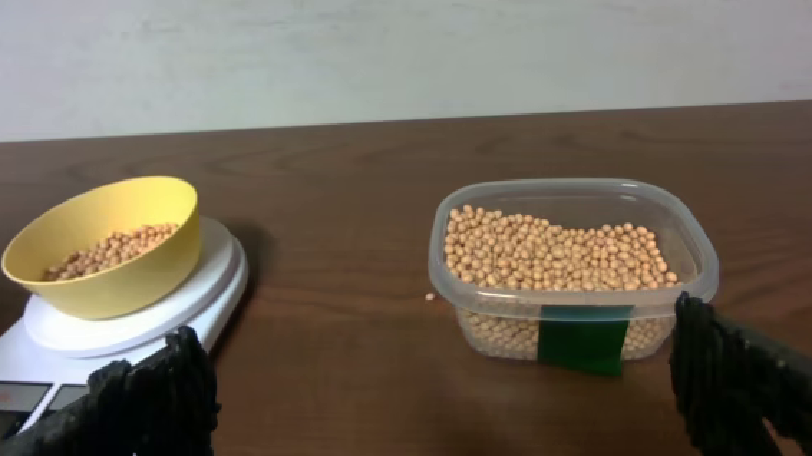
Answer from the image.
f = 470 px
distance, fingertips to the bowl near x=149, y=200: 34.8 centimeters
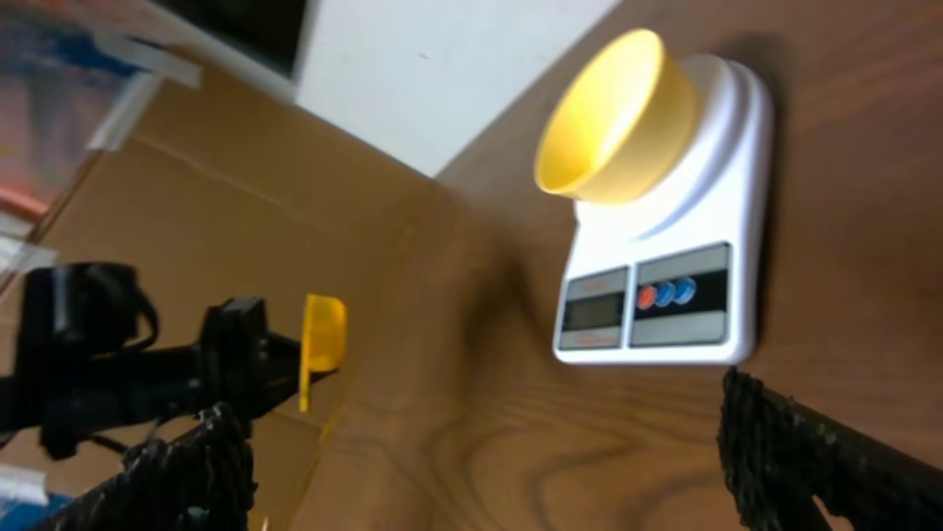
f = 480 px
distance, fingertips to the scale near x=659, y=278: 22.6 centimeters
